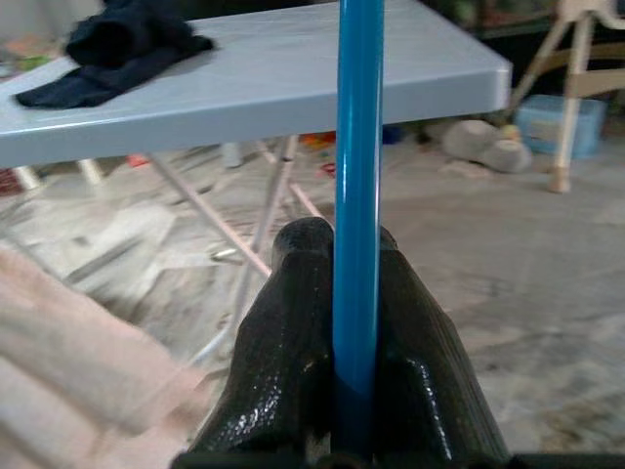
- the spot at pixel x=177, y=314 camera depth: 121 centimeters
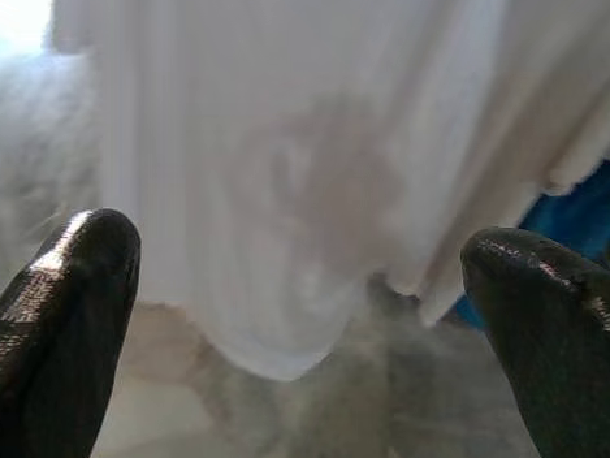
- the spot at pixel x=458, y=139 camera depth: 46 centimeters
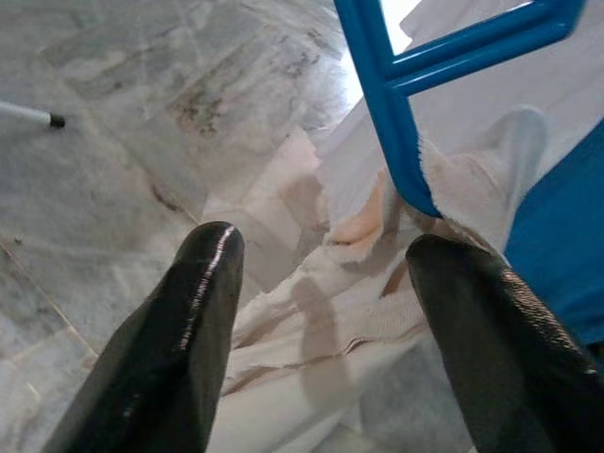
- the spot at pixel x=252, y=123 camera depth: 111 centimeters
